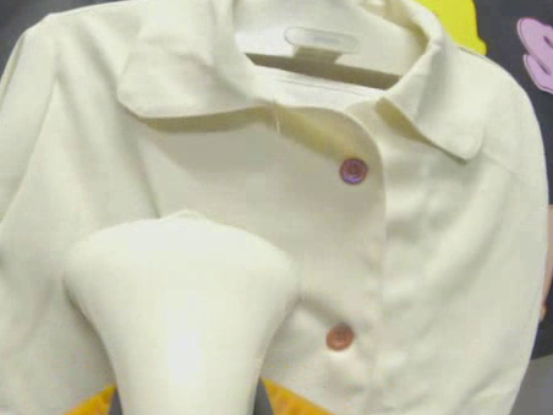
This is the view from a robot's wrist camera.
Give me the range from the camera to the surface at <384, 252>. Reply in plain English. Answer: 198mm from the camera.
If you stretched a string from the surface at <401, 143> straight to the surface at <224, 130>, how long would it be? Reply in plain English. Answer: I'd say 96mm.
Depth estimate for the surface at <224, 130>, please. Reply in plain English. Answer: Estimated at 188mm.
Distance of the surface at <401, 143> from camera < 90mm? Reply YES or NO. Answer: NO.
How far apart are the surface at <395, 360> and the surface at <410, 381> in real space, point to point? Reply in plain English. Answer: 22mm or so.
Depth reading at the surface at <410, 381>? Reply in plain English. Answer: 199mm or so.
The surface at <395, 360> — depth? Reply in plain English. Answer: Around 197mm.
